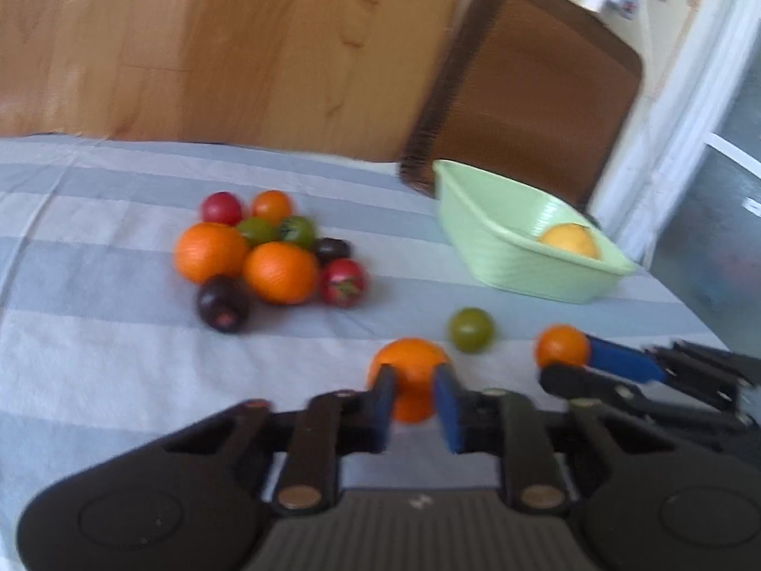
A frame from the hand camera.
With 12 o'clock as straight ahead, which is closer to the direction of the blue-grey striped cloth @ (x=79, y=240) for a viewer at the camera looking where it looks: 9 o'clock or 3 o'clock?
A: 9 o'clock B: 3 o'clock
A
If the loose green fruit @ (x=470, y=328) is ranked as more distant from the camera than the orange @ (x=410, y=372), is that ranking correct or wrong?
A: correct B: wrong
A
